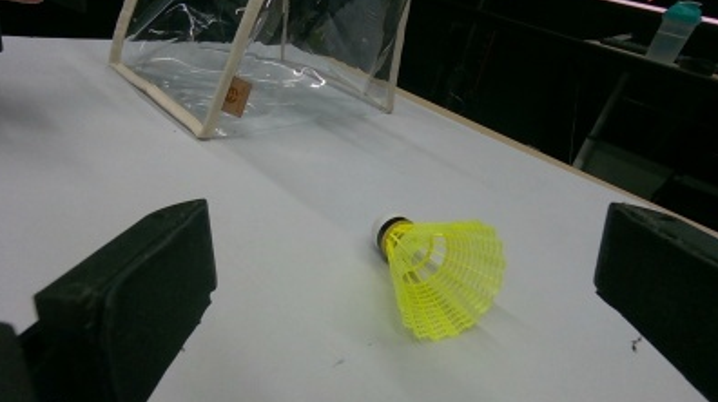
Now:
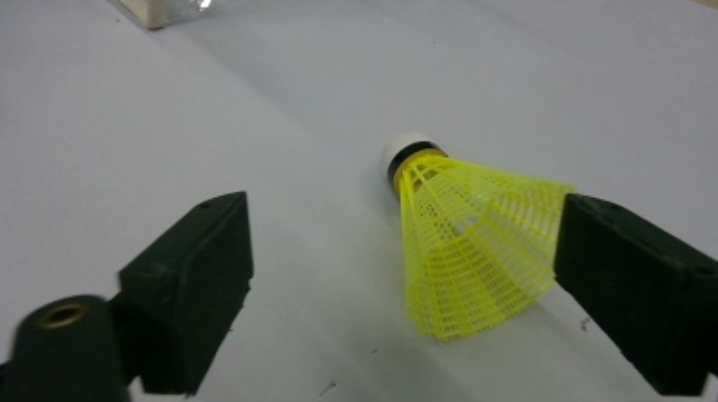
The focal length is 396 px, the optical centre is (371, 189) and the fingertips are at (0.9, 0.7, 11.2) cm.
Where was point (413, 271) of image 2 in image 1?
[397, 293]
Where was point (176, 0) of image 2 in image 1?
[222, 123]
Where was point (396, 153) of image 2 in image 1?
[381, 225]
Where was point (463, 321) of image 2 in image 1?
[430, 332]
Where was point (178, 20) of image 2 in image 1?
[220, 136]
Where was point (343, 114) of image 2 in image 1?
[341, 208]
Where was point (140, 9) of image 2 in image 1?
[195, 125]
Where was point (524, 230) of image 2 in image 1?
[468, 273]
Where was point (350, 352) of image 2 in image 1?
[352, 344]
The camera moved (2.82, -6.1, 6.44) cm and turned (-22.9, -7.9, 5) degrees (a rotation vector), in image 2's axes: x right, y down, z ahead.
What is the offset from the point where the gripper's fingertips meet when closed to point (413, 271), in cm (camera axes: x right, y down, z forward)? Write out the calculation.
In image 1: (397, 293)
Lens distortion: small
Corrected for the turn = (397, 293) rotated by (22.9, 7.9, -5) degrees = (454, 127)
Disparity in y = 127 − 271 = -144 px
Pixels from centre = 127 − 189 = -62 px
Depth = (focal length × move down − pixels from centre × move ahead) / disparity = (396 × (-6.1) − (-62) × 6.44) / (-144) = (-2415.6 − (-399.28)) / (-144) = -2016.32 / (-144) = 14.0 cm
Right of the camera = (x − centre x) × depth / focal length = (413 − 371) × 14.0 / 396 = 1.5 cm
Down from the camera = (y − centre y) × depth / focal length = (271 − 189) × 14.0 / 396 = 2.9 cm
Offset = (right, down, depth) − fingertips = (1.5, 2.9, 14.0) − (0.9, 0.7, 11.2) = (0.6, 2.2, 2.8) cm
Between the fingers? no
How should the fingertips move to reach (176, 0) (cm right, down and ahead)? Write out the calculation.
In image 1: (222, 123)
Lens distortion: small
Corrected for the turn = (222, 123) rotated by (22.9, 7.9, -5) degrees = (251, -41)
Disparity in x = 251 − 176 = 75 px
Pixels from centre = 251 − 371 = -120 px
Depth = (focal length × move right − pixels from centre × move ahead) / disparity = (396 × 2.82 − (-120) × 6.44) / 75 = (1116.72 − (-772.8)) / 75 = 1889.52 / 75 = 25.2 cm
Right of the camera ≈ -12.5 cm
Down from the camera ≈ -12.2 cm
Offset = (right, down, depth) − fingertips = (-12.5, -12.2, 25.2) − (0.9, 0.7, 11.2) = (-13.4, -12.9, 14.0) cm
Between the fingers? no
